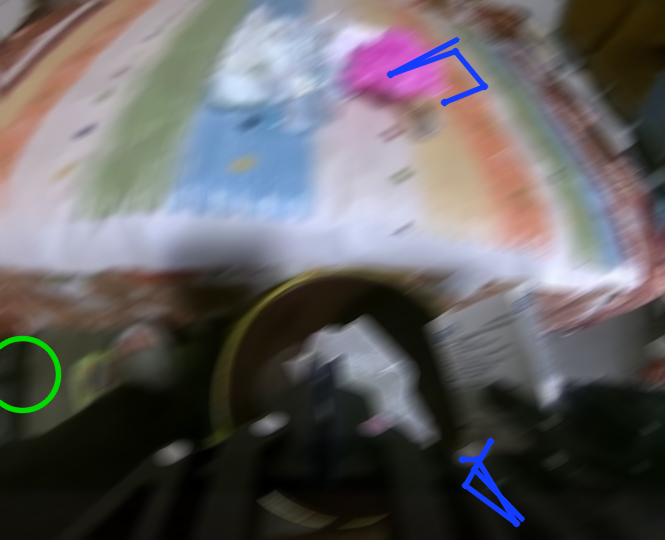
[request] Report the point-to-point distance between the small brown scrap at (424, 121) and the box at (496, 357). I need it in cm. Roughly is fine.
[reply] 26
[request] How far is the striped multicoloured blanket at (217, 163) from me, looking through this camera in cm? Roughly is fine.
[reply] 24
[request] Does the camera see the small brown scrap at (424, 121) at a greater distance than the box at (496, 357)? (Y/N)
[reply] Y
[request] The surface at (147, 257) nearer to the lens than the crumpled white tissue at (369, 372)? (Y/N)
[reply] N
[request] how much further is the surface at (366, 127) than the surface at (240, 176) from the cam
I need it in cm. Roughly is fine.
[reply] 6
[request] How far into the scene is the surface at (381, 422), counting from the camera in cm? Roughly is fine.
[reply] 8
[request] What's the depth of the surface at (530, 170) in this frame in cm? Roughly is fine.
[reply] 38
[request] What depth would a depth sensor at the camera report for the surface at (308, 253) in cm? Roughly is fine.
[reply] 26
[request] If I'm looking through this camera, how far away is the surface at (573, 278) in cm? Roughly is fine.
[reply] 36
